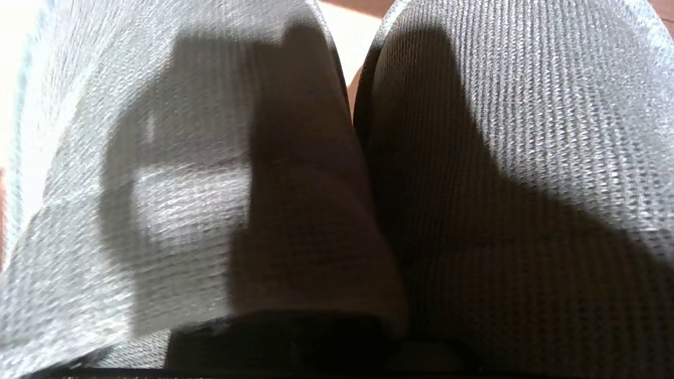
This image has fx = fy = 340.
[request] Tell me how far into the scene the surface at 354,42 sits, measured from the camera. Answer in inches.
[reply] 13.4 in.
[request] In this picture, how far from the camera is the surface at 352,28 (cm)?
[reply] 33.4 cm.
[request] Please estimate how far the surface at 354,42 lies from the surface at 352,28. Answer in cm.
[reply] 1.3 cm.
